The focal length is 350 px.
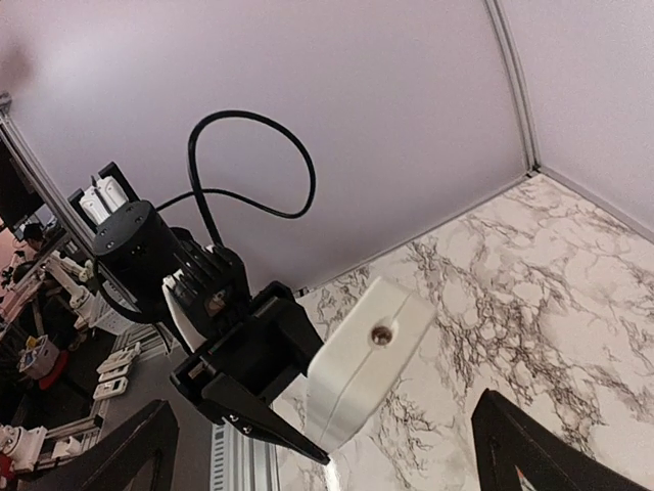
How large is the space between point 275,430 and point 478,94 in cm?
75.6

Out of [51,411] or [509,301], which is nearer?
[509,301]

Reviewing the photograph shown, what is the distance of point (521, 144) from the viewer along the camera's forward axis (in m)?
0.75

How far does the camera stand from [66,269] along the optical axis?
44.08 inches

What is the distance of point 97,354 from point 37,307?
109.3 cm

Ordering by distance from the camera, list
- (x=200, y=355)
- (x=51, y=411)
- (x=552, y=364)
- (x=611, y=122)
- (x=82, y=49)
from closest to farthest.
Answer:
(x=200, y=355) → (x=552, y=364) → (x=611, y=122) → (x=82, y=49) → (x=51, y=411)

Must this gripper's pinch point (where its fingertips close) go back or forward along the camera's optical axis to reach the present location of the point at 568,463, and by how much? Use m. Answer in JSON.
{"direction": "back", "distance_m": 0.042}

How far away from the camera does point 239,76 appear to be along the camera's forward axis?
59.0 centimetres

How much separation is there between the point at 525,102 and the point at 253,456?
89.3 centimetres

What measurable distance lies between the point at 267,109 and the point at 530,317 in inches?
22.71

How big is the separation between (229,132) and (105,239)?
46.7 centimetres

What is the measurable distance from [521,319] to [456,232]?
261mm

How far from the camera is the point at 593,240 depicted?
0.48m

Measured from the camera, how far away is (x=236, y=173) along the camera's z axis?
26.77 inches

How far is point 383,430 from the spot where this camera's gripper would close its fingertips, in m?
0.40

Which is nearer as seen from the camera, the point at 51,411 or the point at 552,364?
the point at 552,364

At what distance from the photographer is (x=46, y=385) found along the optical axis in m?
1.70

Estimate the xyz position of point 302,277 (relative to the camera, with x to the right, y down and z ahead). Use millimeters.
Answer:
(-38, 81, 825)

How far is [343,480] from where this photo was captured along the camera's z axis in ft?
1.29

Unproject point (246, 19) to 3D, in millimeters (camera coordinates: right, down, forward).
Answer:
(-130, -402, 541)

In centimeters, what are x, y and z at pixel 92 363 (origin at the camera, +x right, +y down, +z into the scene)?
(-165.9, 88.2, 211.2)

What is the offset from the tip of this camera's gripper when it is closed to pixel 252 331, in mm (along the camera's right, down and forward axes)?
(-43, 4, 118)

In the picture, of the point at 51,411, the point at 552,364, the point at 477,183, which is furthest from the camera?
the point at 51,411

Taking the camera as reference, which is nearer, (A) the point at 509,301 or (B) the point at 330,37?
(A) the point at 509,301

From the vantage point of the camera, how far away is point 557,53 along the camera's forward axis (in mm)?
487

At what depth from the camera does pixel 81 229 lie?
67.7 centimetres

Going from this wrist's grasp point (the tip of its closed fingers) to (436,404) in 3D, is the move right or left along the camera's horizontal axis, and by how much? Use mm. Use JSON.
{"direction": "right", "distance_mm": 157}
